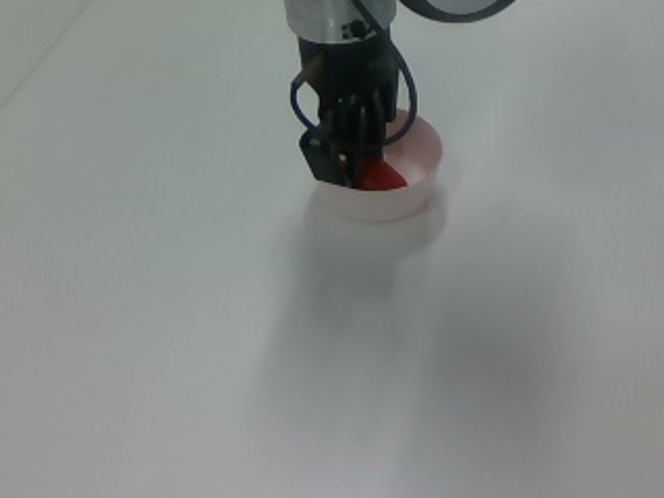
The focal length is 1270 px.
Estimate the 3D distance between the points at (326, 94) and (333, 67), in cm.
2.8
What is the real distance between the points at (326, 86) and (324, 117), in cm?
3.1
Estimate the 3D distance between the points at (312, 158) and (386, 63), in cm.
9.7
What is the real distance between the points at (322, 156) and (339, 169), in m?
0.025
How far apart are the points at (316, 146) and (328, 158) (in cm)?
1.4
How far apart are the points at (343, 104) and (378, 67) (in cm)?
4.3
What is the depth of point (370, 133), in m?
1.089
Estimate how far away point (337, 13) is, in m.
0.942
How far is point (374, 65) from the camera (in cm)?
98.6
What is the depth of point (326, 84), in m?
0.994
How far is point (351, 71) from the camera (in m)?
0.981
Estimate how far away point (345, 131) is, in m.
1.025
